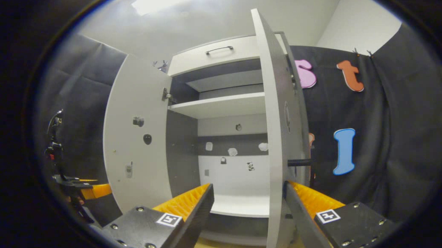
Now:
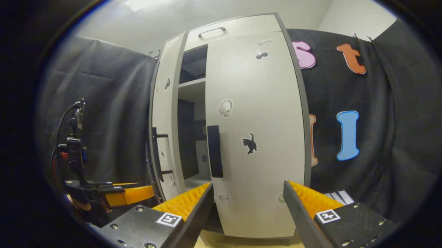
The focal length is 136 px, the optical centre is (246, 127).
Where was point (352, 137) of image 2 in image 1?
[348, 153]
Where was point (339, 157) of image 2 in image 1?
[335, 171]
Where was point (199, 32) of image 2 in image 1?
[207, 49]
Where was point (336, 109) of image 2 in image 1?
[334, 128]
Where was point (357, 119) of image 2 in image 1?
[354, 136]
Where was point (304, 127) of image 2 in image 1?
[305, 149]
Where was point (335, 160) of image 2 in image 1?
[331, 175]
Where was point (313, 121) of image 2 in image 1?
[311, 139]
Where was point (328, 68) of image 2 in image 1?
[328, 87]
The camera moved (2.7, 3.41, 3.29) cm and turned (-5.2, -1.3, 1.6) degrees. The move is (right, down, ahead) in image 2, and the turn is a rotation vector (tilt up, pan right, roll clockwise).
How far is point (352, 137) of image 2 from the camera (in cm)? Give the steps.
In image 1: (348, 153)
Lens distortion: too large to triangulate
Estimated depth ≈ 57.2 cm
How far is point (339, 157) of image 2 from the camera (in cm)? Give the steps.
In image 1: (335, 171)
Lens distortion: too large to triangulate
Estimated depth ≈ 59.5 cm
